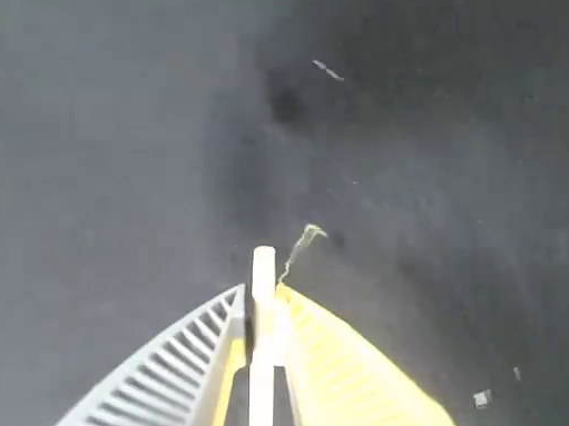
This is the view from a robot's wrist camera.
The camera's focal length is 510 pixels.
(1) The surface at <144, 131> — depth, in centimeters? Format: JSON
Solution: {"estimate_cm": 19.0}
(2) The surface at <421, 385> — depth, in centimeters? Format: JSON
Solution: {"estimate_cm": 20.0}
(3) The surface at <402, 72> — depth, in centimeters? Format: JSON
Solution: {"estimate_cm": 17.0}
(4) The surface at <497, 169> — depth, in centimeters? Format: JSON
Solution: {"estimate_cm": 17.4}
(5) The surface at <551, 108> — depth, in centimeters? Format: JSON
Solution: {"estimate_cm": 16.7}
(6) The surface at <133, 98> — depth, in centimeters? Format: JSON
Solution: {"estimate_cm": 18.7}
